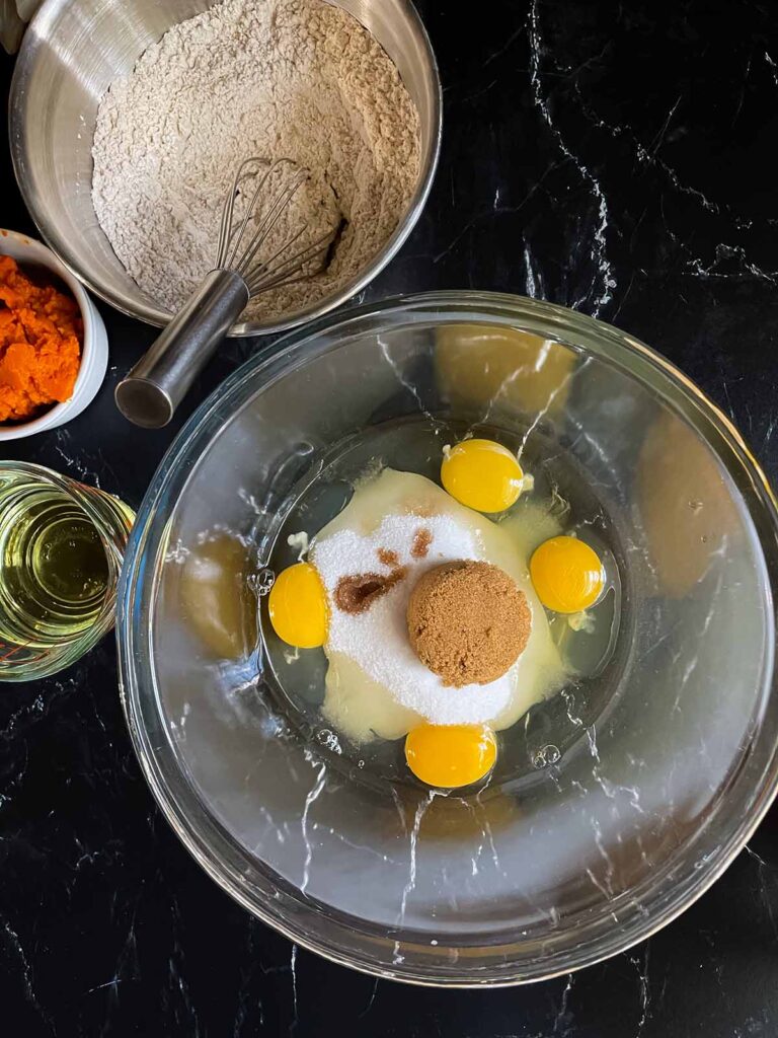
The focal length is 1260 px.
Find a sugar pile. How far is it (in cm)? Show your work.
Pixel: (389, 614)
Opposite edges: (369, 533), (451, 723)
Size in pixels = sqrt((451 - 369)^2 + (723 - 533)^2) = 207 px
Real size ≈ 9.9 cm
Depth = focal length * real size / size in pixels = 1260 * 9.9 / 207 = 60.3 cm
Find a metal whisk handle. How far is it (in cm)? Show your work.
Pixel: (180, 351)
Opposite edges: (131, 420), (239, 274)
Size in pixels = sqrt((239 - 131)^2 + (420 - 274)^2) = 182 px
Real size ≈ 7.3 cm
Depth = focal length * real size / size in pixels = 1260 * 7.3 / 182 = 50.5 cm
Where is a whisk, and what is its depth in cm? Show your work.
Pixel: (225, 289)
Opposite edges: (136, 424), (304, 170)
Size in pixels = sqrt((304 - 136)^2 + (424 - 170)^2) = 305 px
Real size ≈ 12.7 cm
Depth = focal length * real size / size in pixels = 1260 * 12.7 / 305 = 52.5 cm
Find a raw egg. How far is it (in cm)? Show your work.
Pixel: (450, 753)
Opposite edges: (405, 755), (495, 751)
Size in pixels = sqrt((495 - 405)^2 + (755 - 751)^2) = 90 px
Real size ≈ 4.3 cm
Depth = focal length * real size / size in pixels = 1260 * 4.3 / 90 = 60.2 cm
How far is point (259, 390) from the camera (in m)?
0.585
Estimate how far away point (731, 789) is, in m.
0.573
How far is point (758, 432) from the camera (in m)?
0.610
